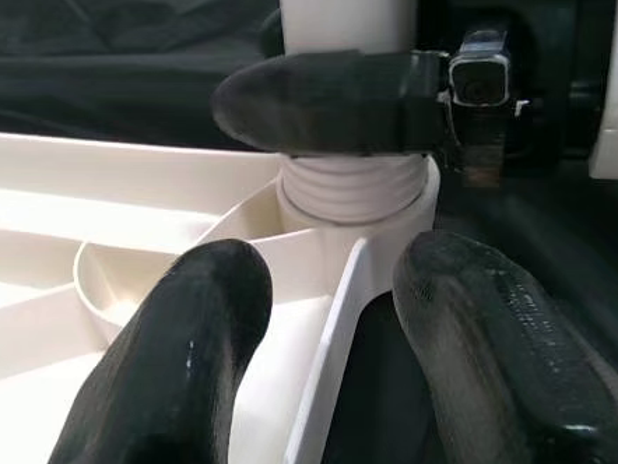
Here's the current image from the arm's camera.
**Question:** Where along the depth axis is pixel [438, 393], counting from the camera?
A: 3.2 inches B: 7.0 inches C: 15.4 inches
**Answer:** A

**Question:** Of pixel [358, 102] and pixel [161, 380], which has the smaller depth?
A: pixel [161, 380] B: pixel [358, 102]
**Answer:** A

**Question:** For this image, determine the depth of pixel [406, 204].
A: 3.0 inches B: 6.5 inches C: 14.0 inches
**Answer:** B

